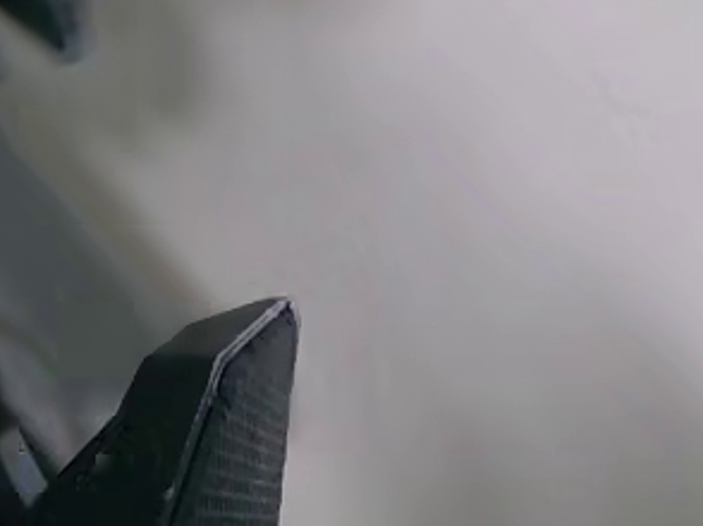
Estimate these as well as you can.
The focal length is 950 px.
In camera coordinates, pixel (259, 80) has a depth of 0.25 m.
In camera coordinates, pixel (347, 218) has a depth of 0.23 m.
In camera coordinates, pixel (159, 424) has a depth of 0.07 m.
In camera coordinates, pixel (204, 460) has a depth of 0.07 m.
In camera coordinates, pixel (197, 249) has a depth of 0.22 m.
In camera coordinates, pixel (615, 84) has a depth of 0.27 m.
